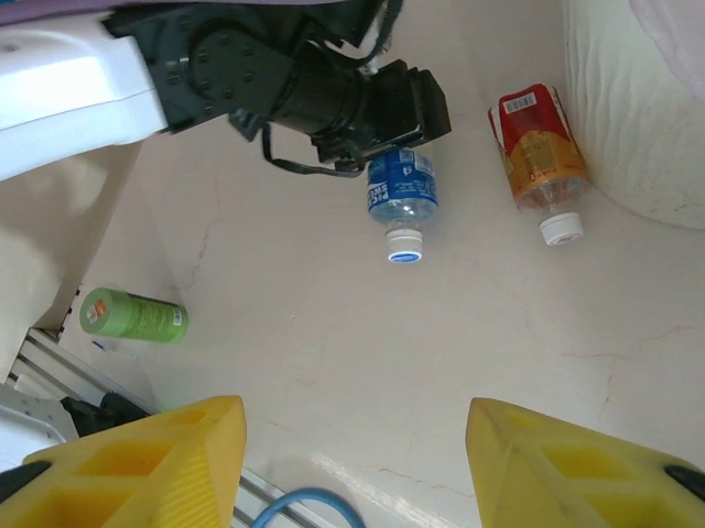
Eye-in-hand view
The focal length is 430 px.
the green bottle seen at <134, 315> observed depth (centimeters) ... 46
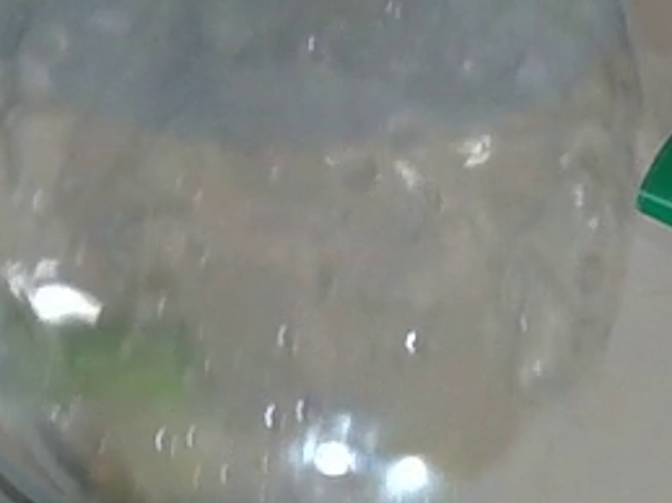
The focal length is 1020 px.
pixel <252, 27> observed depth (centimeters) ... 8
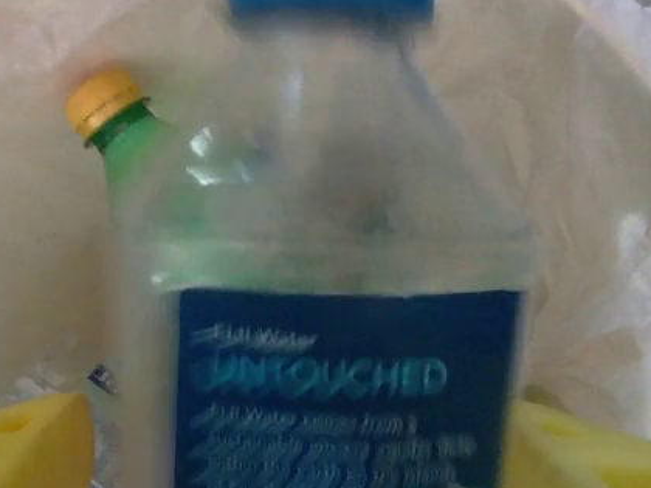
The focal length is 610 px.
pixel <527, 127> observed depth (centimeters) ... 19
